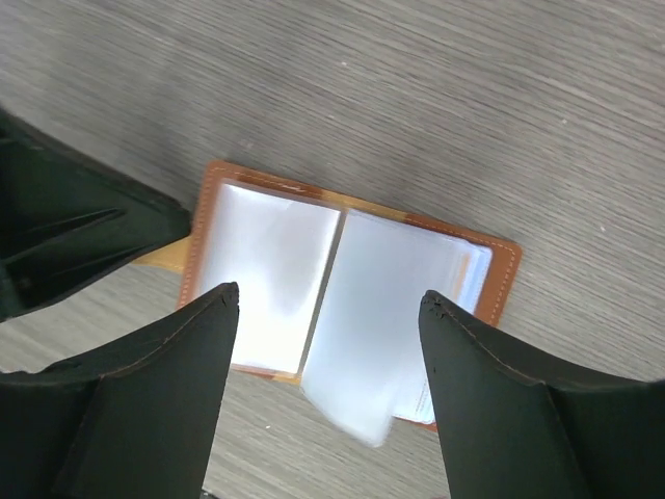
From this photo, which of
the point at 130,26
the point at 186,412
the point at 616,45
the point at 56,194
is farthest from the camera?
the point at 130,26

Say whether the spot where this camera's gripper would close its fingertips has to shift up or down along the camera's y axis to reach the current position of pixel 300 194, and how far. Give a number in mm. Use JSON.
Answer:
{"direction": "up", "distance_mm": 45}

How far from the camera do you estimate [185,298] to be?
0.21 meters

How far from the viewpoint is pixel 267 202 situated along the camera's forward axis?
0.20 meters

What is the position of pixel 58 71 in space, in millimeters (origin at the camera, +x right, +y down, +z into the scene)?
(-152, -98, 222)

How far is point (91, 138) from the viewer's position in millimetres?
224

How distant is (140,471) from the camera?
0.08 meters

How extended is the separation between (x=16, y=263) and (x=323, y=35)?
6.49 inches

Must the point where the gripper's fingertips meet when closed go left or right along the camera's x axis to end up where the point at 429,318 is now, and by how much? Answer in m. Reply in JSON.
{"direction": "right", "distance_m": 0.034}

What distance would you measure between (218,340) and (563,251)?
161 millimetres

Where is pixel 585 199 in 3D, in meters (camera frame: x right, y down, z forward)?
(0.117, -0.023, 0.187)

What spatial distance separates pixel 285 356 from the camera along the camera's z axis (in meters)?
0.21

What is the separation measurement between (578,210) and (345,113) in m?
0.12

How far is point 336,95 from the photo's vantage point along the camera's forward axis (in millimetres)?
200

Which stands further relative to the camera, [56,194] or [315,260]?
[315,260]

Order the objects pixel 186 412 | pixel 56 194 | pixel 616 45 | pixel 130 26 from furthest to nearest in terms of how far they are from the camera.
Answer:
pixel 130 26 > pixel 616 45 > pixel 56 194 > pixel 186 412

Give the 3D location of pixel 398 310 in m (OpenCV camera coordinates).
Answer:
(0.031, 0.030, 0.197)

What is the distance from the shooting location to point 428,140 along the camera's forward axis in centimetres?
19.5

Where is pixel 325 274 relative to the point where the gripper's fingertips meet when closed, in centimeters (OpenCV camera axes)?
(-0.1, -0.5, 5.4)

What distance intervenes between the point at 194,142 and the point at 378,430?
0.18 m

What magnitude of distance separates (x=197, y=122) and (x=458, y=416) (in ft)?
0.61

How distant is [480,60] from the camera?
0.615 feet

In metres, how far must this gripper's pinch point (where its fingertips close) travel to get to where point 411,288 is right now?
0.06

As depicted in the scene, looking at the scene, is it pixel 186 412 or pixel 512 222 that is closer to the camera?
pixel 186 412

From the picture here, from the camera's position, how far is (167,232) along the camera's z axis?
0.642 feet

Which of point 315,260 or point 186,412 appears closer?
point 186,412

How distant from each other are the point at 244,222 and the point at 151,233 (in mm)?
43
